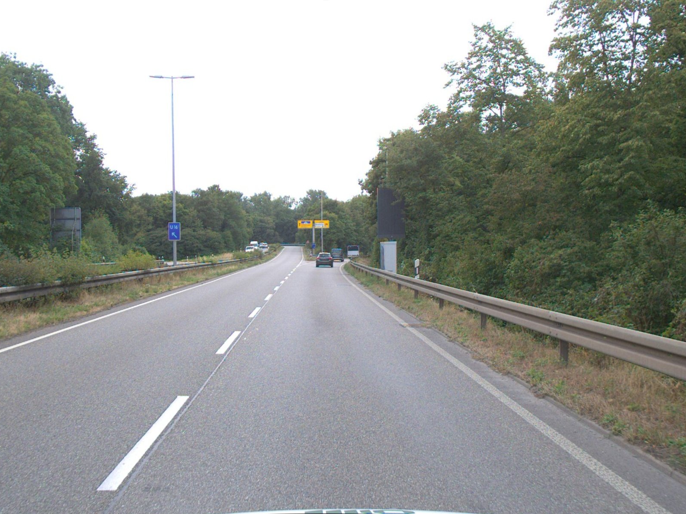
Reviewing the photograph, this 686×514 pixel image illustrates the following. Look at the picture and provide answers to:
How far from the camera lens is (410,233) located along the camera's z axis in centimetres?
4776

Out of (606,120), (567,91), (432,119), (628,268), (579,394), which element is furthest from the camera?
(432,119)

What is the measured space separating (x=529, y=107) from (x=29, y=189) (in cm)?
3307

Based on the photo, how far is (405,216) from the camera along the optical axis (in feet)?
140

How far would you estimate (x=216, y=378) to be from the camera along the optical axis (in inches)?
323

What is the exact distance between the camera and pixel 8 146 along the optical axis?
5313 centimetres

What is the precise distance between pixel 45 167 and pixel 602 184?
37606mm

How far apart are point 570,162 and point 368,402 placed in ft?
72.3

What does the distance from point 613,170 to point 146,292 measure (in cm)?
1702

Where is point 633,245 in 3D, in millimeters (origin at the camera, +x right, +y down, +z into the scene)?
(8488, -317, 20511)

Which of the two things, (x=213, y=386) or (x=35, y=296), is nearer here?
(x=213, y=386)

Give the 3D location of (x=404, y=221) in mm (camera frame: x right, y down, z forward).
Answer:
(3645, -2014, 40878)

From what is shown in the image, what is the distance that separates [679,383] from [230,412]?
4.46 m

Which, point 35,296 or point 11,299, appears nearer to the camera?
point 11,299

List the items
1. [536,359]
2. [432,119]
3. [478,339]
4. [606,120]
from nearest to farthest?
[536,359]
[478,339]
[606,120]
[432,119]

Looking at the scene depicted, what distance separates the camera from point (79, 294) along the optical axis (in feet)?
61.2

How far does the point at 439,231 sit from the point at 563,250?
13053 mm

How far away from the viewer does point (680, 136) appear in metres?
30.7

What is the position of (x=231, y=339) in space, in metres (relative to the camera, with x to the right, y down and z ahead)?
(-1.90, 1.36, 11.81)

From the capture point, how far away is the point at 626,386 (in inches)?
275

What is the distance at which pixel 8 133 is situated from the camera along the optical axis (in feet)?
171

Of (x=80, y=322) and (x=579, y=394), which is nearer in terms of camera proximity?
(x=579, y=394)

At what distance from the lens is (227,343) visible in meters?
11.4
